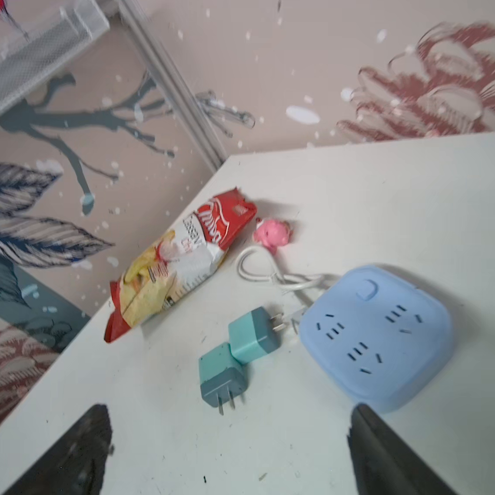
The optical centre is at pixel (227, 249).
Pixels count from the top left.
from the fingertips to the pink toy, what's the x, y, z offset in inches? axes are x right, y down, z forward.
[2.3, -2.9, 11.4]
